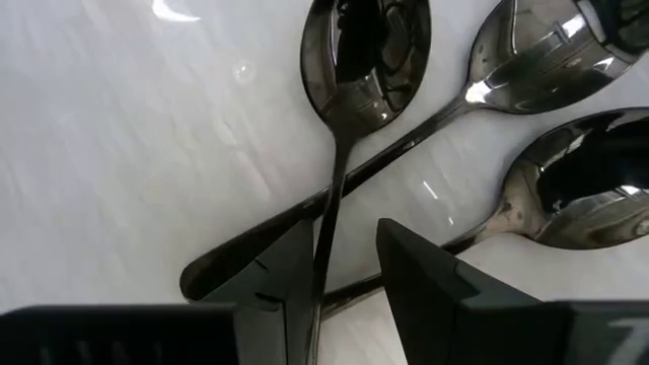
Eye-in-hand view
Tell the distance of the fingers tips to the glossy black spoon near (367, 51).
about 5.8 centimetres
